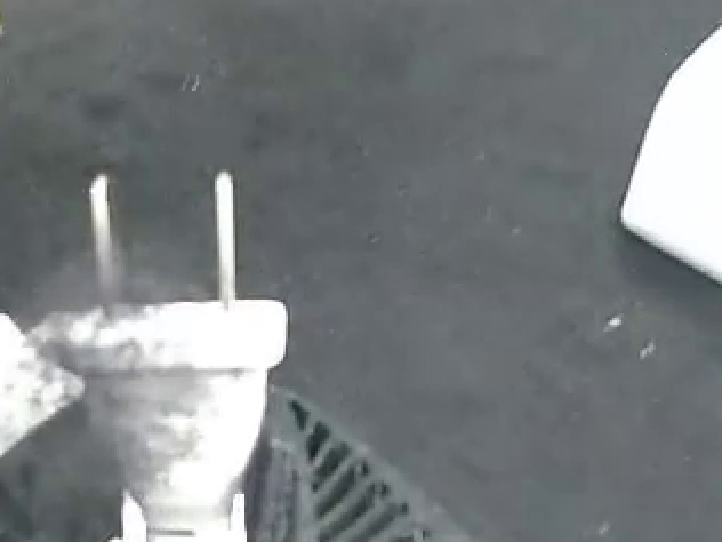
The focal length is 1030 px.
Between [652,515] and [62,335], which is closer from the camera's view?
[62,335]

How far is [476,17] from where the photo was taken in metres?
0.230

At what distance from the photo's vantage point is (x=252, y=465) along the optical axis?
0.119 metres

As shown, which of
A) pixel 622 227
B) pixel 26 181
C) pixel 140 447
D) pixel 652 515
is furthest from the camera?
pixel 622 227

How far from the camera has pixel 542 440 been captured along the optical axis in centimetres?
20.1

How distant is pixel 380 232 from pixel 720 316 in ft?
0.247

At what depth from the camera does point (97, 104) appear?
19.2cm

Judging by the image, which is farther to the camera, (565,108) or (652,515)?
(565,108)

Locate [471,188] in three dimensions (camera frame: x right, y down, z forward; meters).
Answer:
(0.022, -0.017, 0.214)

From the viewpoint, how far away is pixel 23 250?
0.178 metres

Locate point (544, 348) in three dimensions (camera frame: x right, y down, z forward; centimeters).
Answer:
(3.6, 1.5, 20.8)

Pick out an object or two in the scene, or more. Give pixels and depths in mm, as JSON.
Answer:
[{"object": "two-prong plug", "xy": [161, 362], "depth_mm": 110}]

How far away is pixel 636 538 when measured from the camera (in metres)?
0.200

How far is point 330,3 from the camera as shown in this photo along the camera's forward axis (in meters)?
0.218

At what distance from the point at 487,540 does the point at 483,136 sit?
8.2 cm

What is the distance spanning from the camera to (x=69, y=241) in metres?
0.181

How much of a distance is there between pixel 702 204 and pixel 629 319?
0.026m

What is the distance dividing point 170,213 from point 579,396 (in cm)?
8.6
